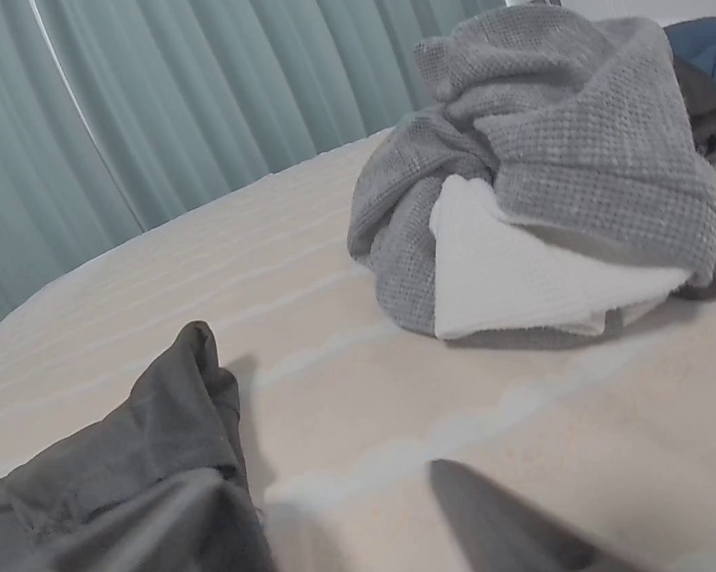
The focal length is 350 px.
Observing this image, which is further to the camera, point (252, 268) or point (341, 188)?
point (341, 188)

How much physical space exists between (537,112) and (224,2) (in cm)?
139.8

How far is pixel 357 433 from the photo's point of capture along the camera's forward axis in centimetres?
12.7

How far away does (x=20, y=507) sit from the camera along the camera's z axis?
108 millimetres

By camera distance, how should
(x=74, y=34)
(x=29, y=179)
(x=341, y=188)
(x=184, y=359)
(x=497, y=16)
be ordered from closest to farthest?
(x=184, y=359)
(x=497, y=16)
(x=341, y=188)
(x=74, y=34)
(x=29, y=179)

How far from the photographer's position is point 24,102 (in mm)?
974

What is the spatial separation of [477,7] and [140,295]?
5.104ft

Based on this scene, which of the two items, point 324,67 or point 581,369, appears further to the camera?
point 324,67

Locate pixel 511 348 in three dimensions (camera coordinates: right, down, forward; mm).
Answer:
(63, 25, 138)

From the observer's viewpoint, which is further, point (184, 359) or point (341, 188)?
point (341, 188)

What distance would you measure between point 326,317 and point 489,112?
139mm

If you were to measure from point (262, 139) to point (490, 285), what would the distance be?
1.300 meters

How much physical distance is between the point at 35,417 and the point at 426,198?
13.31 inches

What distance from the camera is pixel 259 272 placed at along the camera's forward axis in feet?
1.004

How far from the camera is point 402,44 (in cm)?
118.2

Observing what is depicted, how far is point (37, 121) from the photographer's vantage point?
3.361 feet

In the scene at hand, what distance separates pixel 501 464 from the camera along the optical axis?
99 millimetres

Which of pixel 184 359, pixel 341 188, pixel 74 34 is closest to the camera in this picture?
pixel 184 359

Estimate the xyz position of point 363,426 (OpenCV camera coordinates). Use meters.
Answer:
(0.003, 0.053, 0.129)

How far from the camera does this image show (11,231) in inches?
47.00

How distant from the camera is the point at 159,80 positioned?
107.5cm

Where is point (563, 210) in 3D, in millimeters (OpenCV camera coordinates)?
(70, -25, 110)

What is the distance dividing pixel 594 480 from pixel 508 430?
31 mm
